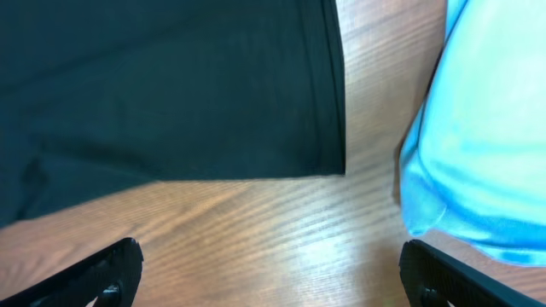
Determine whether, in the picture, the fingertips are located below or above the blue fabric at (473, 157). below
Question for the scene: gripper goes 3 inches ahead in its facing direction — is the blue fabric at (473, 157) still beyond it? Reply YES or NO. YES
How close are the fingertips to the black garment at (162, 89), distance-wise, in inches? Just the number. 8.8
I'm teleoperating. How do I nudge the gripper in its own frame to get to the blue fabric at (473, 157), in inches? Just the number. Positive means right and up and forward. [6.2, -0.8, 4.8]
